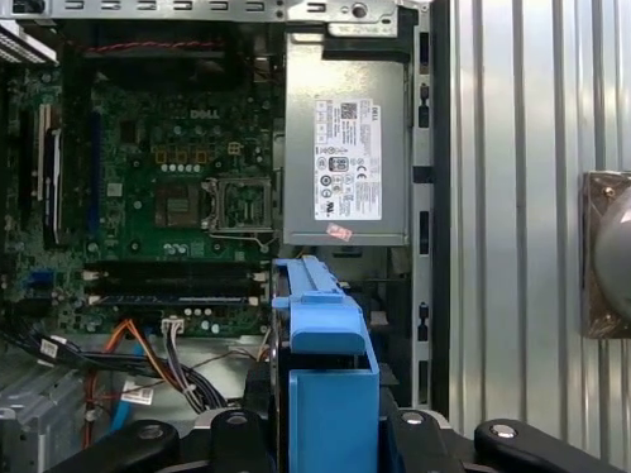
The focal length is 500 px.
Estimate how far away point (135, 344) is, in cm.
41.6
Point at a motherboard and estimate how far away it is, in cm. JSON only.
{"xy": [140, 202], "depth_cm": 45.6}
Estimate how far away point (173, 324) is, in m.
0.428
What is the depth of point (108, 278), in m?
0.445
